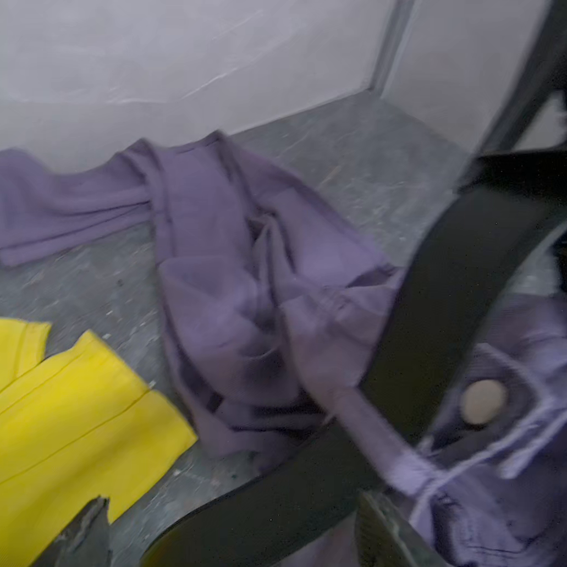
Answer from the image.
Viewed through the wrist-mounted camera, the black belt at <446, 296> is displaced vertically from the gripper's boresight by 3.8cm up.
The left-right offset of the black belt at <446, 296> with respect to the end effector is 7.0cm right.
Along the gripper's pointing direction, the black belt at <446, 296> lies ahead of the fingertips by 4.9cm.
